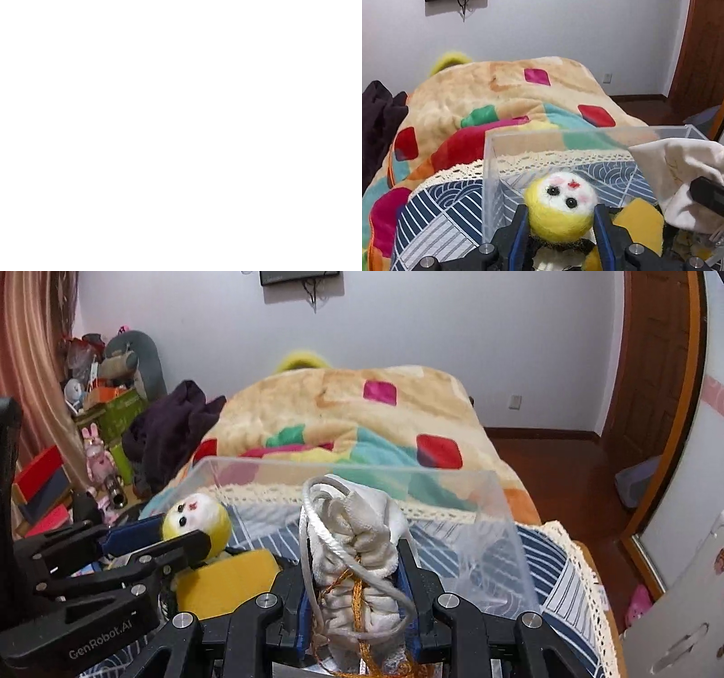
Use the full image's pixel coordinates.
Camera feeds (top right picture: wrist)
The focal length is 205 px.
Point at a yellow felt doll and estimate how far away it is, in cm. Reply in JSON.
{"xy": [559, 206], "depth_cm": 11.1}
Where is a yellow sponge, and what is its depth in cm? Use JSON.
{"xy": [639, 225], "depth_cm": 12.1}
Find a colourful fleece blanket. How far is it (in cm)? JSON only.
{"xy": [496, 100], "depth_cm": 49.4}
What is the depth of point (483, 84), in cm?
55.4
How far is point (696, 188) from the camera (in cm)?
12.1
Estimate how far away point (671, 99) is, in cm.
198.9
